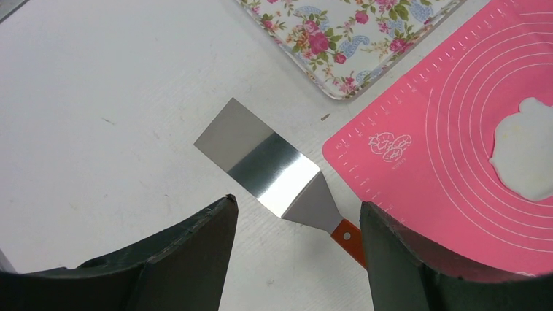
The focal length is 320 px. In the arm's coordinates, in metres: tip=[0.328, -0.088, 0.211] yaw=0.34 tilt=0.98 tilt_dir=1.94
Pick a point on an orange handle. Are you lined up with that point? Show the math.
Orange handle: pixel (346, 233)
Going straight down, the gripper lands at: (312, 204)
Offset right in the picture ≈ 0.034 m
Offset up in the picture ≈ -0.026 m
Picture right, in the arm's axes = (cos(yaw), sin(yaw)) = (cos(0.34), sin(0.34)) = (0.943, 0.333)
Picture up, in the arm's axes = (-sin(yaw), cos(yaw)) = (-0.333, 0.943)
Move = offset right × picture right + offset up × picture up = 0.034 × (0.943, 0.333) + (-0.026) × (-0.333, 0.943) = (0.041, -0.013) m
New position = tip + move = (0.328, -0.088) + (0.041, -0.013) = (0.369, -0.101) m
Length of the move = √(0.041² + (-0.013)²) = 0.043 m
Lined up (within 0.02 m)? 0.043 ≥ 0.02, so no
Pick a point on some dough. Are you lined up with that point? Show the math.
Dough: pixel (540, 144)
Going straight down, the gripper lands at: (312, 204)
Offset right in the picture ≈ 0.245 m
Offset up in the picture ≈ 0.066 m
Picture right, in the arm's axes = (cos(yaw), sin(yaw)) = (cos(0.34), sin(0.34)) = (0.943, 0.333)
Picture up, in the arm's axes = (-sin(yaw), cos(yaw)) = (-0.333, 0.943)
Move = offset right × picture right + offset up × picture up = 0.245 × (0.943, 0.333) + 0.066 × (-0.333, 0.943) = (0.209, 0.144) m
New position = tip + move = (0.328, -0.088) + (0.209, 0.144) = (0.537, 0.056) m
Length of the move = √(0.209² + 0.144²) = 0.254 m
Lined up (within 0.02 m)? 0.254 ≥ 0.02, so no
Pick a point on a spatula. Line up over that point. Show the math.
Spatula: pixel (265, 163)
Going straight down, the gripper lands at: (312, 204)
Offset right in the picture ≈ -0.054 m
Offset up in the picture ≈ 0.045 m
Picture right, in the arm's axes = (cos(yaw), sin(yaw)) = (cos(0.34), sin(0.34)) = (0.943, 0.333)
Picture up, in the arm's axes = (-sin(yaw), cos(yaw)) = (-0.333, 0.943)
Move = offset right × picture right + offset up × picture up = -0.054 × (0.943, 0.333) + 0.045 × (-0.333, 0.943) = (-0.066, 0.024) m
New position = tip + move = (0.328, -0.088) + (-0.066, 0.024) = (0.262, -0.064) m
Length of the move = √((-0.066)² + 0.024²) = 0.070 m
Lined up before the move (within 0.02 m)? 0.070 ≥ 0.02, so no
